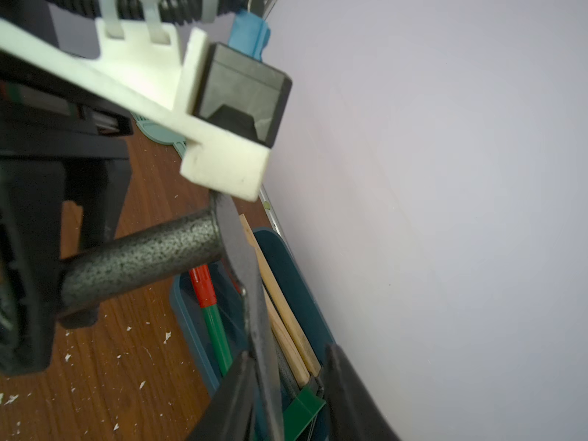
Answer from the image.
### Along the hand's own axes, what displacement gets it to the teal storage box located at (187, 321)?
141 mm left, 184 mm down and 191 mm forward

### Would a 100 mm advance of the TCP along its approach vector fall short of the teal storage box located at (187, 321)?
yep

